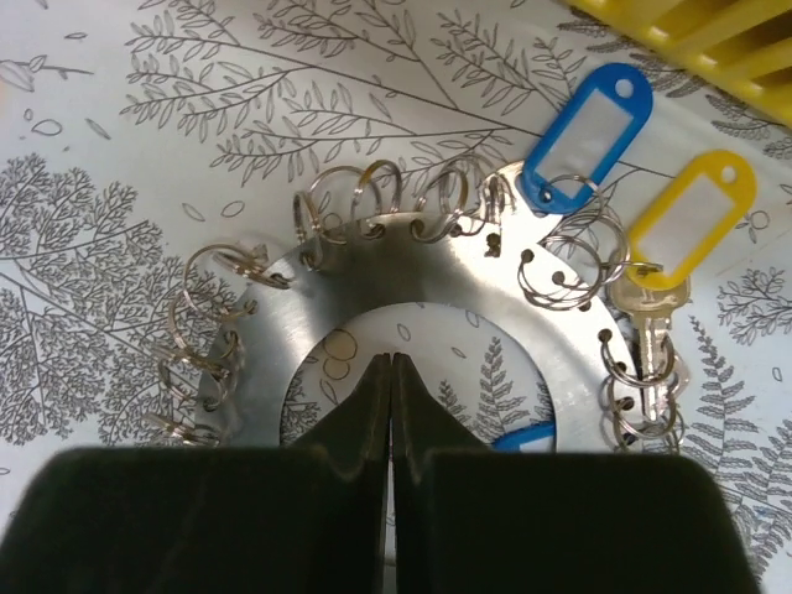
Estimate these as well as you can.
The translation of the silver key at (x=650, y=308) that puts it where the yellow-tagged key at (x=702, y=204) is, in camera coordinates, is 1.5 cm right, 3.2 cm up and 0.3 cm back.
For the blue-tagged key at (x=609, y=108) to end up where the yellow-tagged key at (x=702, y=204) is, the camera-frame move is 3.0 cm right, 2.8 cm down and 0.4 cm forward.
